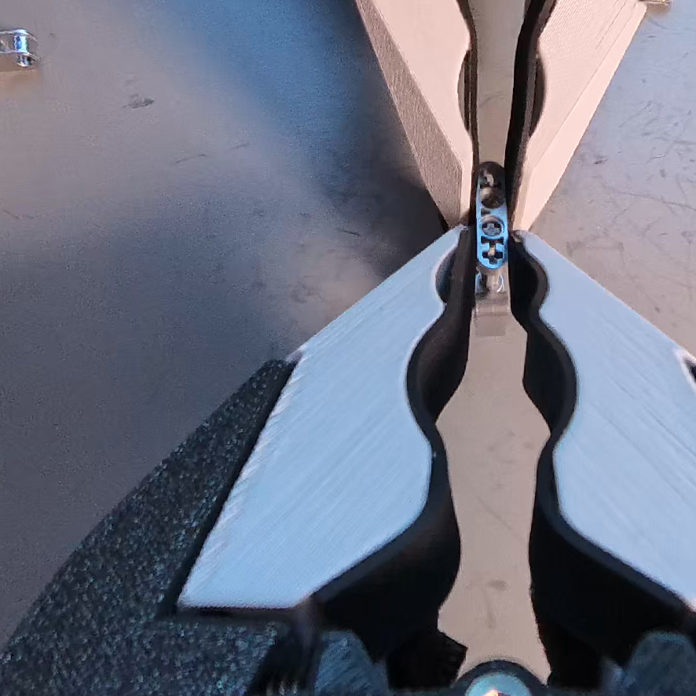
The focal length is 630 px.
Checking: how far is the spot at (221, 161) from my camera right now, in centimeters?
Approximately 20.2 centimeters.

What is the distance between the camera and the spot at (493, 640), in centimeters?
16.7 centimeters.

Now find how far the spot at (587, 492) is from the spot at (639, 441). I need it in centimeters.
1.1 centimeters

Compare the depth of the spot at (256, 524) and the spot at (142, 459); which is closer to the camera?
The spot at (256, 524) is nearer.

